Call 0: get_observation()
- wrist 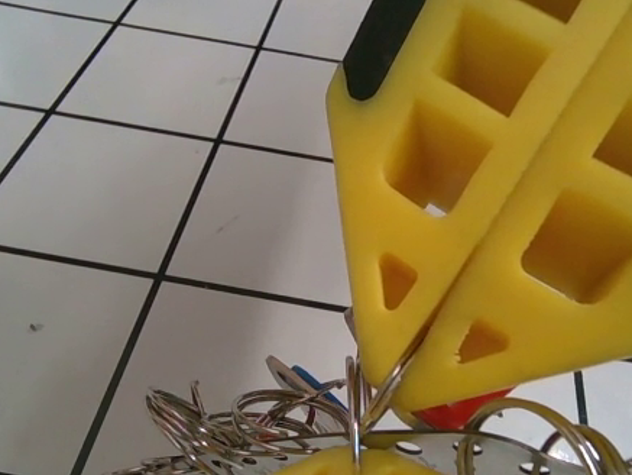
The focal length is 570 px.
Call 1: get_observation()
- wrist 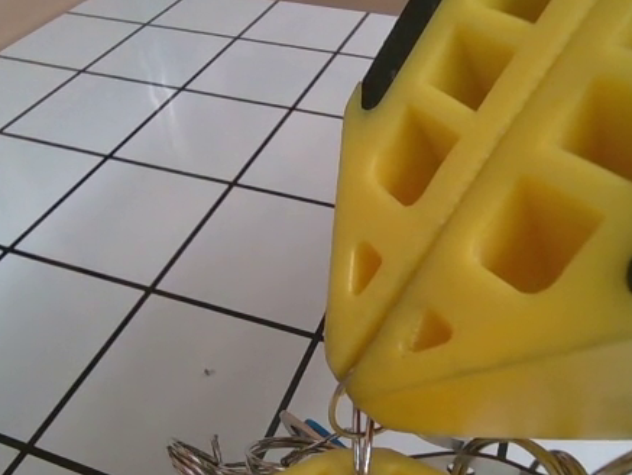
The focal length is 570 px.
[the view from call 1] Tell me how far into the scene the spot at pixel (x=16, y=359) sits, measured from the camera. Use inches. 11.6 inches.
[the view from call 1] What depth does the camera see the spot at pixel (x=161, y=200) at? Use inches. 15.0 inches.
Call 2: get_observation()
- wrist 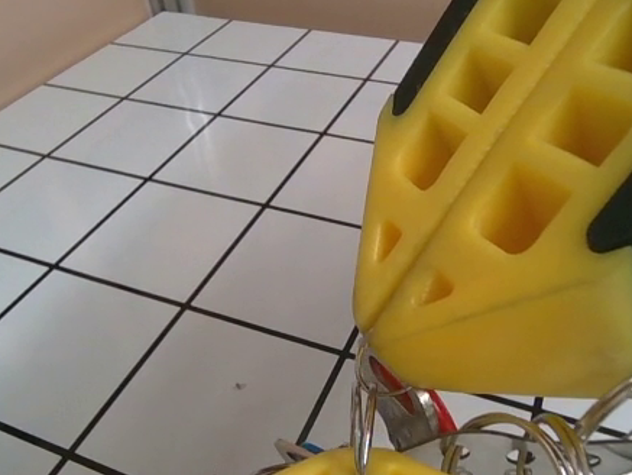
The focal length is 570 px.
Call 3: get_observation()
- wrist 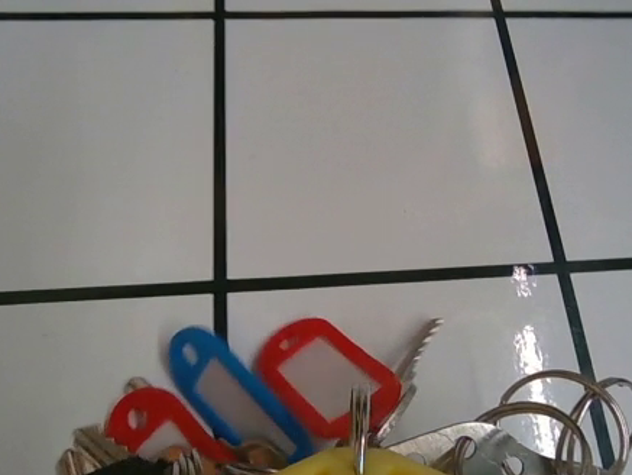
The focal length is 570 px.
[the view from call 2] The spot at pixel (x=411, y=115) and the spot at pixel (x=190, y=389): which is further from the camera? The spot at pixel (x=190, y=389).
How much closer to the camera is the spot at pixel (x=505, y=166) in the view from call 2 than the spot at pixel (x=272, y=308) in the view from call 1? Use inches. 9.3 inches.
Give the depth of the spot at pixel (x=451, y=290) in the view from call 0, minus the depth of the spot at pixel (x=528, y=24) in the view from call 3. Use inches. -5.6 inches.
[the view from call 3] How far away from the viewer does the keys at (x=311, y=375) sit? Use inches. 5.9 inches.
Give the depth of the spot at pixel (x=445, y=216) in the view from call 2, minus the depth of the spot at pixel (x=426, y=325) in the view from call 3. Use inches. -3.2 inches.
